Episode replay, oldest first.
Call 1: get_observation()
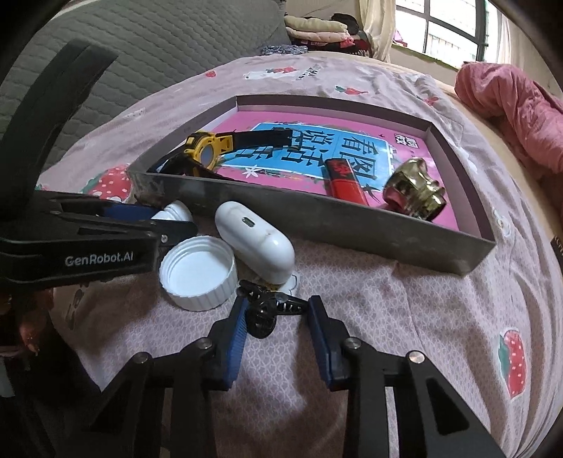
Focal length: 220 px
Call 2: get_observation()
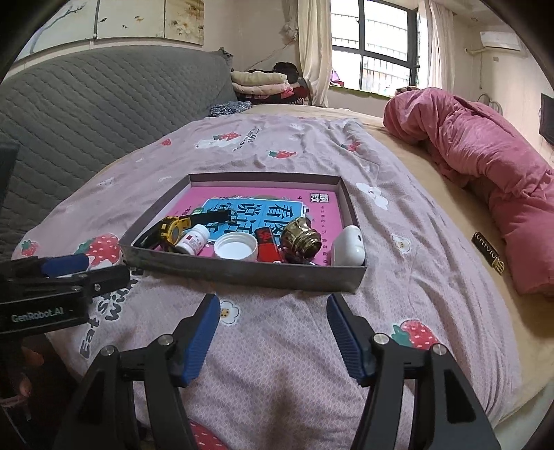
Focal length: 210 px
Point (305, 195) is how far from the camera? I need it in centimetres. ~36.2 centimeters
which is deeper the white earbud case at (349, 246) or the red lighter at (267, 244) the red lighter
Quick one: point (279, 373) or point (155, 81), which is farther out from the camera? point (155, 81)
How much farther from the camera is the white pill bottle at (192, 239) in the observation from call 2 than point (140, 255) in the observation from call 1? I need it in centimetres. 15.5 centimeters
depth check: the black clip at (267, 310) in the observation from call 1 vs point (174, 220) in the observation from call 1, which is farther point (174, 220) in the observation from call 1
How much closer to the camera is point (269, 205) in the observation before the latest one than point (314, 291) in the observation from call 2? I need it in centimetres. 8.8 centimeters
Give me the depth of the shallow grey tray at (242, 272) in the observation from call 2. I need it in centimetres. ~21.0 centimeters
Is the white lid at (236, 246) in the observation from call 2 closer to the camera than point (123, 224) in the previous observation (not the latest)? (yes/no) no
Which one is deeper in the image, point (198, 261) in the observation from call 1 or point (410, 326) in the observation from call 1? point (198, 261) in the observation from call 1
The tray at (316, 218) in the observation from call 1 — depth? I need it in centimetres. ~12.3 centimeters
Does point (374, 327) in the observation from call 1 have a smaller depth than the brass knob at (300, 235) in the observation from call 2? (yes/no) yes
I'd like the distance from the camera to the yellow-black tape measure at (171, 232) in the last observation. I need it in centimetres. ~24.1 centimeters
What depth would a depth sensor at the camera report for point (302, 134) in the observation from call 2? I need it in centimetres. ~66.0 centimeters
